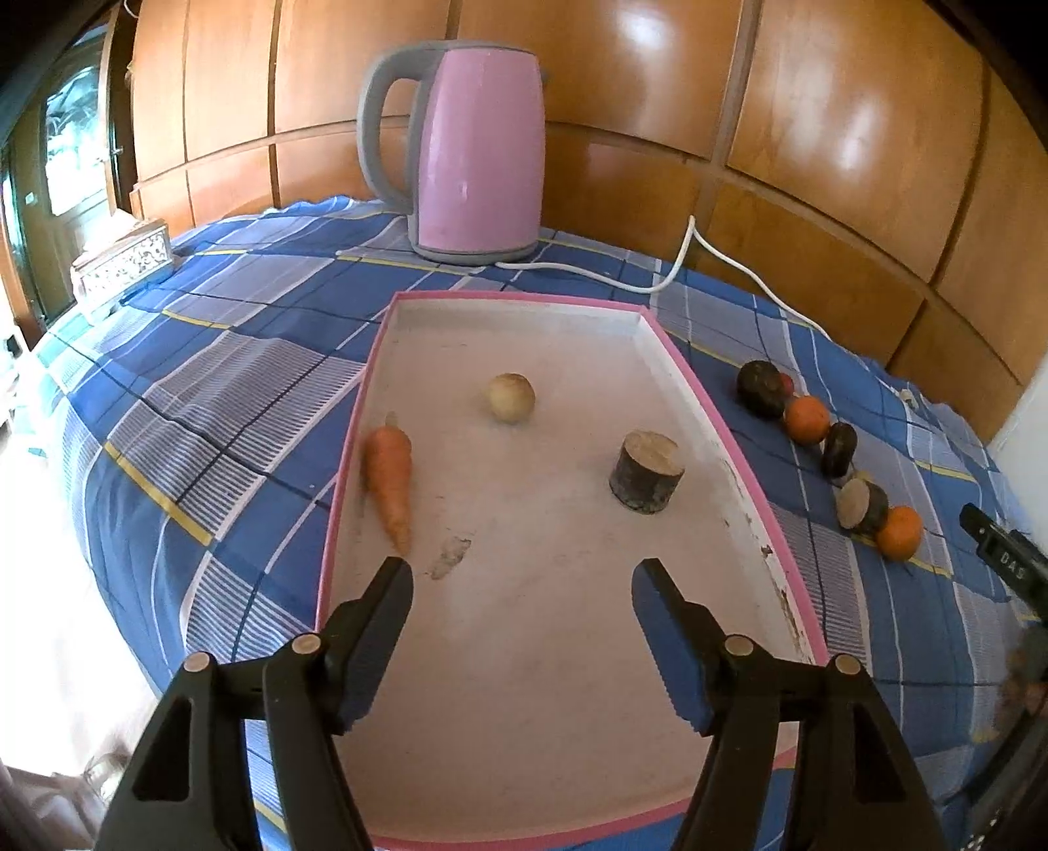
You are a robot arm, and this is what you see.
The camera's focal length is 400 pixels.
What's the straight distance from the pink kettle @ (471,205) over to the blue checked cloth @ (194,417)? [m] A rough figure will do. 0.31 m.
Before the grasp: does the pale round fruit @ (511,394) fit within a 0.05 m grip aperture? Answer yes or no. Yes.
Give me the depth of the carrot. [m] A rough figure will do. 0.18 m.
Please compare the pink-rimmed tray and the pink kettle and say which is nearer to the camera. The pink-rimmed tray.
